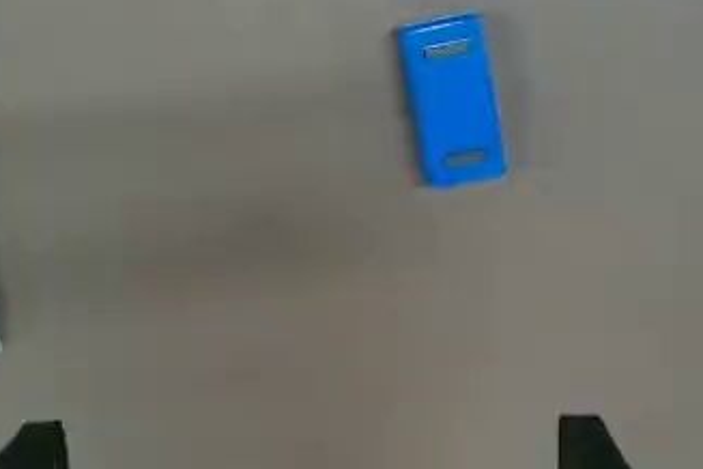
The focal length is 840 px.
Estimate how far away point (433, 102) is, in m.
0.537
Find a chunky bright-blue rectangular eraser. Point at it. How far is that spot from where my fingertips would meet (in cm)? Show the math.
Where the fingertips would meet: at (320, 422), depth ≈ 15.6 cm
Chunky bright-blue rectangular eraser: at (446, 67), depth ≈ 53.4 cm
Ahead = object depth - fingertip depth = 53.4 - 15.6 = 37.8 cm
Right of the fingertips ≈ 6.0 cm
Down from the fingertips ≈ -9.5 cm
Total distance = √(ahead² + right² + down²) = √(37.8² + 6.0² + (-9.5)²) = 39.4 cm
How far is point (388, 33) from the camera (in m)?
0.560
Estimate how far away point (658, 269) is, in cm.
58.6
